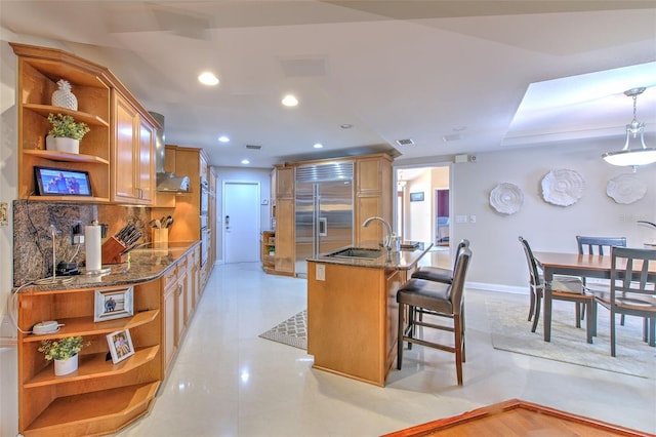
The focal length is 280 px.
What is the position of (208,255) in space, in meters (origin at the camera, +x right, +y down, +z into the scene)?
(-2.38, 0.74, 5.61)

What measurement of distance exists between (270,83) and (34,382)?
98.7 inches

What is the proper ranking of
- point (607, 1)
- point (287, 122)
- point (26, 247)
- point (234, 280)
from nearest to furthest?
point (607, 1) < point (26, 247) < point (287, 122) < point (234, 280)

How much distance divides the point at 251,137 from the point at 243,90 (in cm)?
180

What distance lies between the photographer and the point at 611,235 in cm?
405

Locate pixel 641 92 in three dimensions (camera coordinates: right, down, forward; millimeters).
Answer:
(3093, -1240, 2783)

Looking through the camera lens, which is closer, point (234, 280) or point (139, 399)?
point (139, 399)

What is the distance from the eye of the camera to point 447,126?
11.0 feet

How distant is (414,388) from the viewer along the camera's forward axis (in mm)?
2111

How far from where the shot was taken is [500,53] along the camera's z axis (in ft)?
6.03

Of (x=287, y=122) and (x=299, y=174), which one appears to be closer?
(x=287, y=122)

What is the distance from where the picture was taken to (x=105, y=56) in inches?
80.5

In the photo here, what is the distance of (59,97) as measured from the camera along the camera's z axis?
172cm

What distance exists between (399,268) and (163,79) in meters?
2.45

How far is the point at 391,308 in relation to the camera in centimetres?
230

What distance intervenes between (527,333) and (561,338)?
30 cm

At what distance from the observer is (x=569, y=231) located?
4289mm

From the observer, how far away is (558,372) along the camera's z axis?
91.6 inches

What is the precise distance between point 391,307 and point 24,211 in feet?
8.20

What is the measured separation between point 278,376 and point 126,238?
6.38ft

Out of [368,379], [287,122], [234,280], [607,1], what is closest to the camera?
[607,1]

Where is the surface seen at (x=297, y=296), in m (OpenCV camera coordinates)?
(-0.48, 1.24, 4.44)
